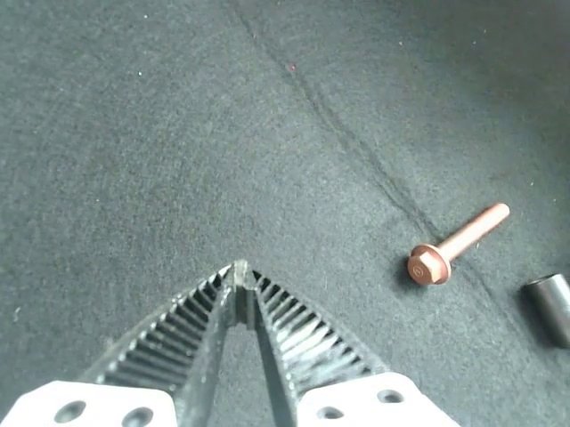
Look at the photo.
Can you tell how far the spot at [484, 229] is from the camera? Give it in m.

0.197 meters

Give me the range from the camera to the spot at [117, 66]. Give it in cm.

18.4 centimeters

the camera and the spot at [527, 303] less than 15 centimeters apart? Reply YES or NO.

NO

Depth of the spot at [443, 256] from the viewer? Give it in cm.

17.4 centimeters

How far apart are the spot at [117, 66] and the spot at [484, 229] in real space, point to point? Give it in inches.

7.4 inches

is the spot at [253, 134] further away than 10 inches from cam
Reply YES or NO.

NO

